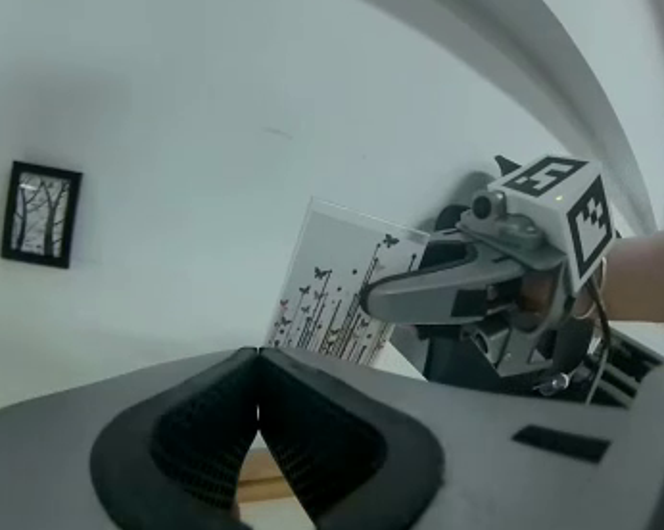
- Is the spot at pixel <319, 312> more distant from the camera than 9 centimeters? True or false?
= true
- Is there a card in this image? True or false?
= true
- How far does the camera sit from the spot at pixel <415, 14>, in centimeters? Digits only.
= 45.3
